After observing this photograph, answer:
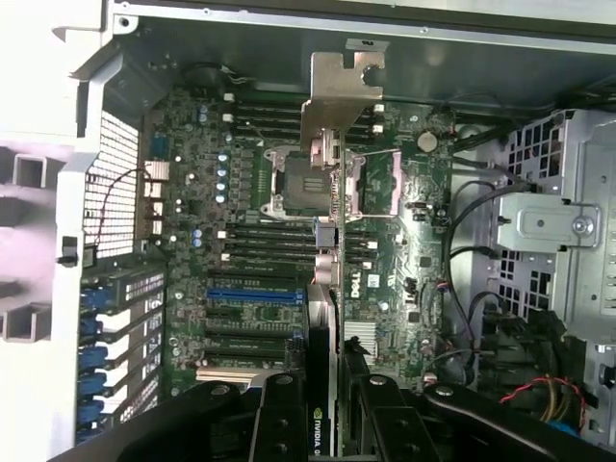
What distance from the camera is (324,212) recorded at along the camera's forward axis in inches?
15.18

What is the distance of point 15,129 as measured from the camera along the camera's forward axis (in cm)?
39.7

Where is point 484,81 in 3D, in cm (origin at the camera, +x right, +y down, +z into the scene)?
(15.1, -13.1, 31.9)

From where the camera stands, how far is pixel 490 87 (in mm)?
332

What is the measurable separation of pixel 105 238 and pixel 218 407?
0.244 meters

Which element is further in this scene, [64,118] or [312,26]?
[64,118]

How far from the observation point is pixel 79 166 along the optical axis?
236 millimetres

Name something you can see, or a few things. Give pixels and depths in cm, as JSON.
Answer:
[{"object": "drive cage", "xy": [558, 221], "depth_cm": 31.3}, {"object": "gpu", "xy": [327, 279], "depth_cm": 15.4}, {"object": "processor socket", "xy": [294, 177], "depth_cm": 38.4}]

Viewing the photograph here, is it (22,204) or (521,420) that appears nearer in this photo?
(521,420)

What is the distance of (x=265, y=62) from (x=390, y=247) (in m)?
0.212

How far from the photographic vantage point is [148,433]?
0.261 ft

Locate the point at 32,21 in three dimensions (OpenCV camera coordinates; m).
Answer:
(-0.288, -0.224, 0.394)

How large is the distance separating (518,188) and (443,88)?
11.2 centimetres

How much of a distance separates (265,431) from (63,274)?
0.697 ft

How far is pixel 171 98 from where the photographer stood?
381mm

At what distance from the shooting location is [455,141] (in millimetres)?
399

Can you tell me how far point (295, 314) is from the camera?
1.276 ft

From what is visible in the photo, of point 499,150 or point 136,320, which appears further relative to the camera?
point 499,150
